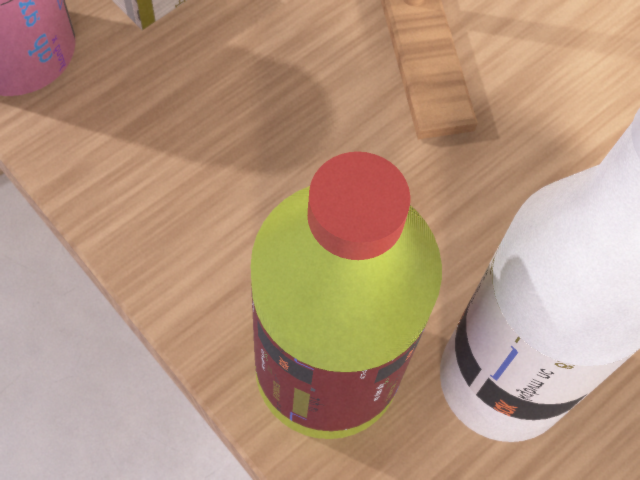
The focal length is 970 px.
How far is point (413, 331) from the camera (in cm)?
32.3
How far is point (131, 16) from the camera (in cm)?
51.1
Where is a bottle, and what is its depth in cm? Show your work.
Position in the image: (341, 296)
Edge pixels: (252, 255), (422, 331)
Size in pixels = √((422 − 252)² + (331 − 255)²) = 186 px
True size ≈ 6.3 cm
Distance from the camera = focal length × true size / size in pixels = 970 × 6.3 / 186 = 32.9 cm
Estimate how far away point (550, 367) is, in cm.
33.4
